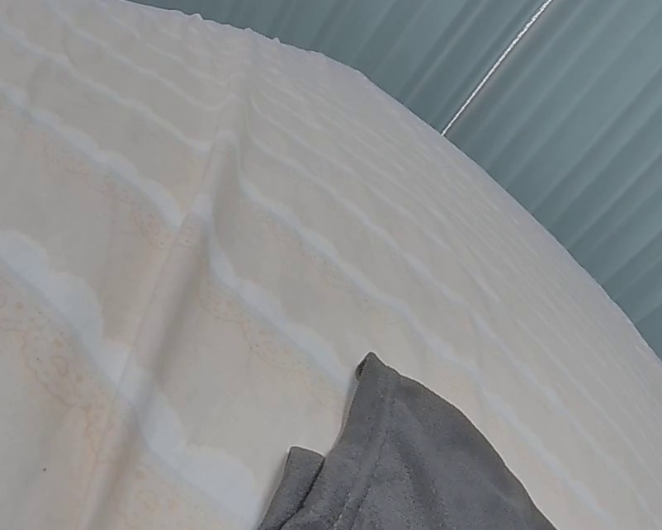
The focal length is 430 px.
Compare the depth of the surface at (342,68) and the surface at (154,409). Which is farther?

The surface at (342,68)

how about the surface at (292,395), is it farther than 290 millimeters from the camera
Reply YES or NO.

NO

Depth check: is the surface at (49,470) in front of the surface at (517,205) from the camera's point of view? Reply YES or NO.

YES

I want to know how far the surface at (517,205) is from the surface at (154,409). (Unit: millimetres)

1159 millimeters

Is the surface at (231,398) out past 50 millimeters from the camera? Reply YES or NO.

YES

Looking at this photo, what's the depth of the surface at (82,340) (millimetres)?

111 millimeters

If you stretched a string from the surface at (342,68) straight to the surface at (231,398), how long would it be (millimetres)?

1154 millimeters

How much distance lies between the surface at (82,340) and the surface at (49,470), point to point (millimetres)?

44 millimeters

